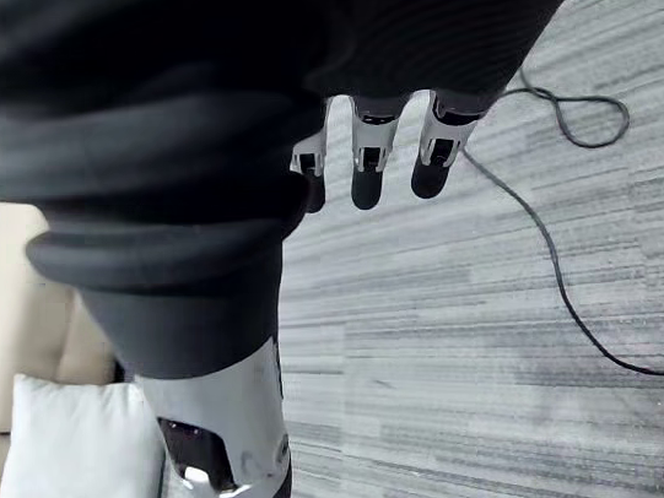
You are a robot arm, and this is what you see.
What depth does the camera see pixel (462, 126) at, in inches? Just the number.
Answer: 5.5
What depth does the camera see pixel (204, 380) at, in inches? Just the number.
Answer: 2.4
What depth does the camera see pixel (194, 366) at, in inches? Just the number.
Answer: 2.3
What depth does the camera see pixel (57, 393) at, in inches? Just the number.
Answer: 38.9
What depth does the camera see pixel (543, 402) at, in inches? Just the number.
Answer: 21.3
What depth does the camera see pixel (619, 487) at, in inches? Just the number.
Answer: 18.5
